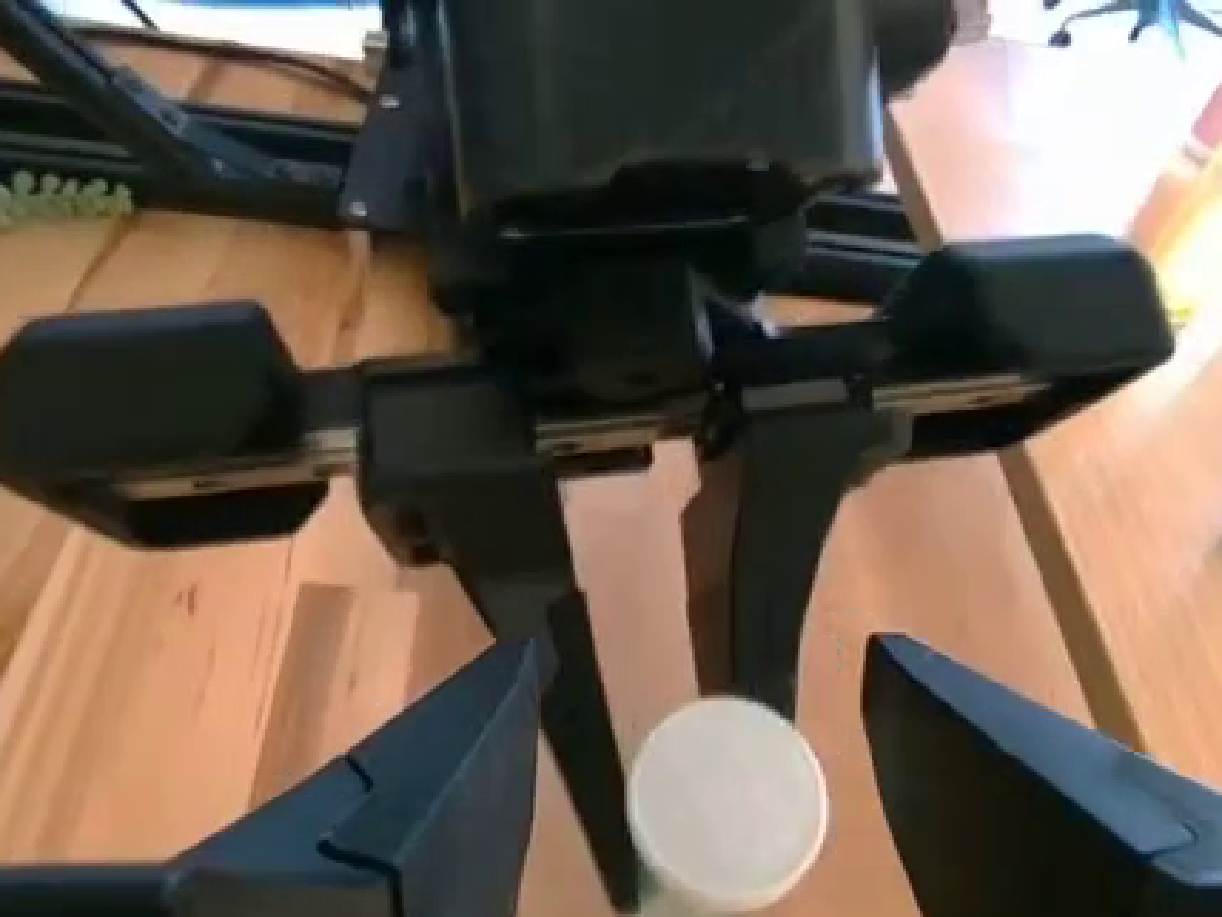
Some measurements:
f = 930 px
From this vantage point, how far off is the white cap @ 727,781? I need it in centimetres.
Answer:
~12.2 centimetres.
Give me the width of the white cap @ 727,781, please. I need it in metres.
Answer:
~0.026 metres.
